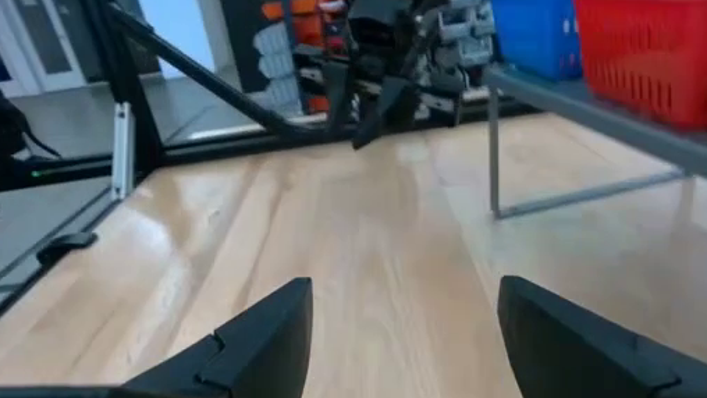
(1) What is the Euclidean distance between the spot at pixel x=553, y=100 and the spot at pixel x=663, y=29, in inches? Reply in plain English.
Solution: The direct distance between the spot at pixel x=553, y=100 and the spot at pixel x=663, y=29 works out to 3.4 inches.
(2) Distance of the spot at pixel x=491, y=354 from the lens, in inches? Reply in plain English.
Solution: The z-distance from the camera to the spot at pixel x=491, y=354 is 10.9 inches.
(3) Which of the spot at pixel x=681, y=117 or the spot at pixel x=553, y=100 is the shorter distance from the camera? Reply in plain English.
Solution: Of the spot at pixel x=681, y=117 and the spot at pixel x=553, y=100, the shallower in depth is the spot at pixel x=681, y=117.
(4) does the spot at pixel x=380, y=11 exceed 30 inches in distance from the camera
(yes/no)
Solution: No
